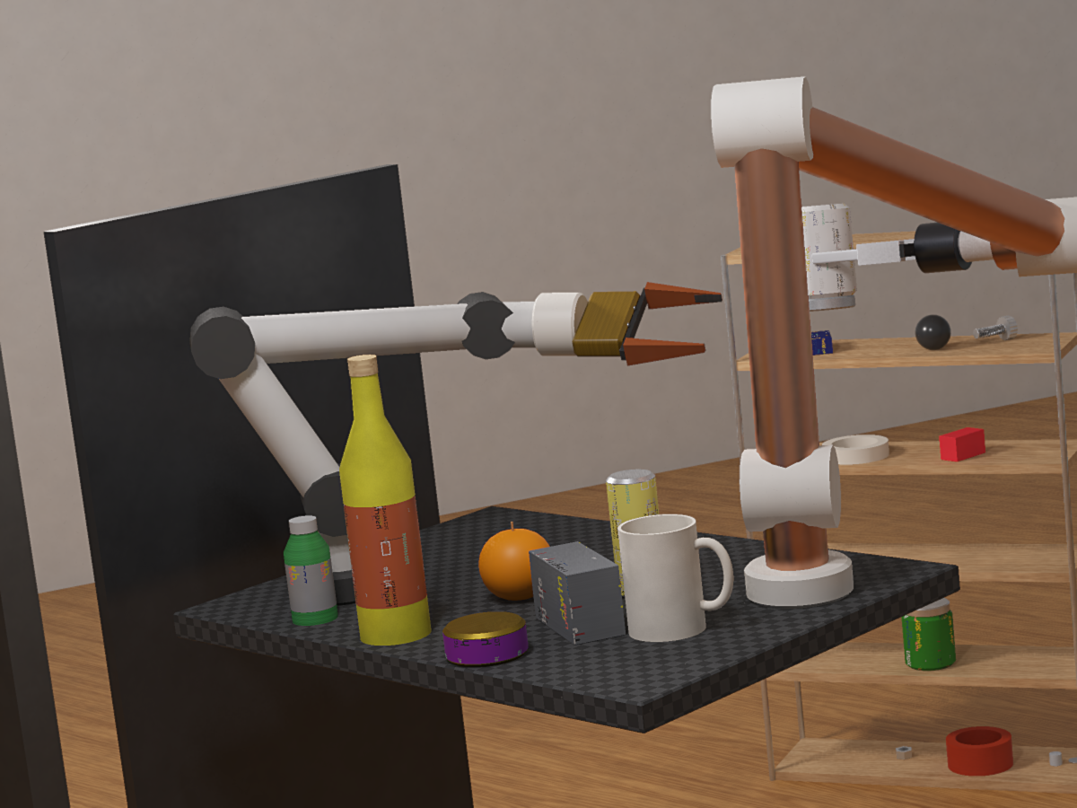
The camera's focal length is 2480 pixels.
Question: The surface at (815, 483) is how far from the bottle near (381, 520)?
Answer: 0.45 meters

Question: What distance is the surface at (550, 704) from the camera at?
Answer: 2.41 meters

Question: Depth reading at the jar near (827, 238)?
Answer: 2.97 meters

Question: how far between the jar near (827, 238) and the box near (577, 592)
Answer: 0.67 meters

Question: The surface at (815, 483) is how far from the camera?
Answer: 2.56 meters

